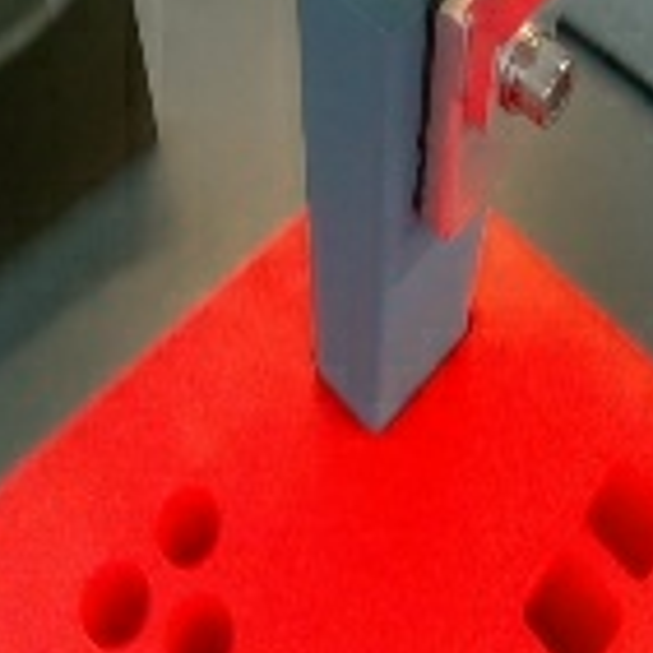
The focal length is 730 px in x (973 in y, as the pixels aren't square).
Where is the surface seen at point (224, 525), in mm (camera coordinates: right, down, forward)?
(-23, 35, 171)

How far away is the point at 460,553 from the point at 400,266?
0.05 m

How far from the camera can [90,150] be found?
278mm

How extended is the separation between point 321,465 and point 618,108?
20.4cm

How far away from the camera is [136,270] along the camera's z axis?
268mm

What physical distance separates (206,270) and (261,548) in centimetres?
11.6

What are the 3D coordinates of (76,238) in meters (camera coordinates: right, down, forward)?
(-0.093, -0.025, 0.276)

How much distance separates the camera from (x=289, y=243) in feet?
0.69

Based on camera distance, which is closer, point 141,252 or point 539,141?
point 141,252

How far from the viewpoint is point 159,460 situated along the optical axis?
179 millimetres

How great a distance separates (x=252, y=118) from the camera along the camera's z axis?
305 millimetres

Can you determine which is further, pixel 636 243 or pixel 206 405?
pixel 636 243

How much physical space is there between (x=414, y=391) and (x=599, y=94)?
0.18 metres

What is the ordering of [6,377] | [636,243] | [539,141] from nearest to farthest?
1. [6,377]
2. [636,243]
3. [539,141]

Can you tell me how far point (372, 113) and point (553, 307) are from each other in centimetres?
9.7

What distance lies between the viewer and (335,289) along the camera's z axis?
16.6cm

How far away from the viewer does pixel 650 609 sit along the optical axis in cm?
16.0

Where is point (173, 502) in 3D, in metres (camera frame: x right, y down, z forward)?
(-0.036, 0.031, 0.175)

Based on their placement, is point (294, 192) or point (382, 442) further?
point (294, 192)

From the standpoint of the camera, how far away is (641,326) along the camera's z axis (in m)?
0.25

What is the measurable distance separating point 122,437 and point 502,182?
17.2cm

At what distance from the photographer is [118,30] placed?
0.26 m

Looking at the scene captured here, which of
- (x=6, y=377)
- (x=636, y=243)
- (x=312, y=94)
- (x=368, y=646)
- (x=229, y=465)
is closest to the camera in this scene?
(x=312, y=94)
